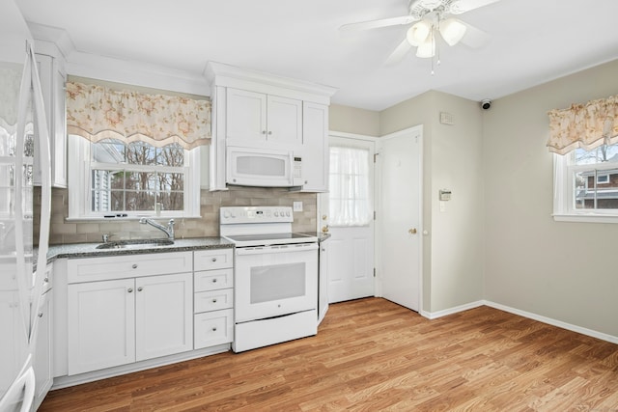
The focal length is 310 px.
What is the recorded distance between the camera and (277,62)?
8.69 feet

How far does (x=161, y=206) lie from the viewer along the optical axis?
2865 mm

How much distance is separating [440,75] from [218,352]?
3.17 meters

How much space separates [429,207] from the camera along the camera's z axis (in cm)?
329

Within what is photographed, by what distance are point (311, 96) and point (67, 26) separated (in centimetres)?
197

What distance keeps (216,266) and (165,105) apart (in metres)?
1.53

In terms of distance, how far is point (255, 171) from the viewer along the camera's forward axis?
287 centimetres

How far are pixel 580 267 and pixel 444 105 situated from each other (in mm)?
2021

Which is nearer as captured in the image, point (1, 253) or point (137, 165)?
point (1, 253)

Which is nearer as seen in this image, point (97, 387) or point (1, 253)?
point (1, 253)

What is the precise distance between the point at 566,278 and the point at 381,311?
1788 millimetres

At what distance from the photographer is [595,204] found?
2.77m

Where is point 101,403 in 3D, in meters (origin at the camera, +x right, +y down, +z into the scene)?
(-1.27, 1.21, 1.88)

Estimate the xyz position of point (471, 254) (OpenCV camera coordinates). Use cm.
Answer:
(190, 56, 359)

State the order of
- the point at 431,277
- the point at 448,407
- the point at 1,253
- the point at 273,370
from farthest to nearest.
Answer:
the point at 431,277 > the point at 273,370 > the point at 448,407 > the point at 1,253

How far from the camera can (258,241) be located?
2535mm

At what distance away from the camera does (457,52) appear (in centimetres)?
250

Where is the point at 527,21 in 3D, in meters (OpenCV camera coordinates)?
(1.47, -1.24, 2.07)

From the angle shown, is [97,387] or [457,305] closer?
[97,387]

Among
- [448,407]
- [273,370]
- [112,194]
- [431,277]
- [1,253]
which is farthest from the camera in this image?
[431,277]

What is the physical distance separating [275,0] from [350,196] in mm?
2364

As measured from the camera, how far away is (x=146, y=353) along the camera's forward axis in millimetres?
2213

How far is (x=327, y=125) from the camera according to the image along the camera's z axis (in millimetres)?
3219
